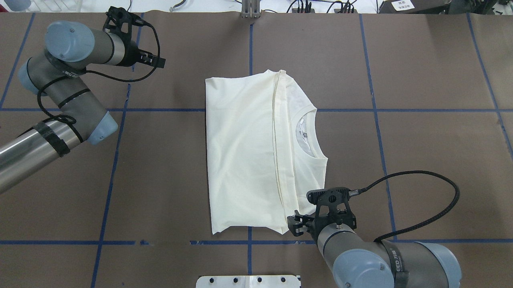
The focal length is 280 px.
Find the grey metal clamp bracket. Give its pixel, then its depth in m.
(250, 9), 0.991 m
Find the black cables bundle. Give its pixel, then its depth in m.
(346, 7), 1.124 m
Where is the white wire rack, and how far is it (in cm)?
(36, 5), 115.8 cm
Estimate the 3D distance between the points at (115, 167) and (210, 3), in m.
0.80
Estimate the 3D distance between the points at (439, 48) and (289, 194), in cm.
75.6
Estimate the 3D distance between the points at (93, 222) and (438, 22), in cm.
132.2
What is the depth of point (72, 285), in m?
0.71
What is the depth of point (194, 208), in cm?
78.8
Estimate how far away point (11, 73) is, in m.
0.93
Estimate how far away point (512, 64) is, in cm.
97.4
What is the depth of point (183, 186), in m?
0.81
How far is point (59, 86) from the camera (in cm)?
58.9
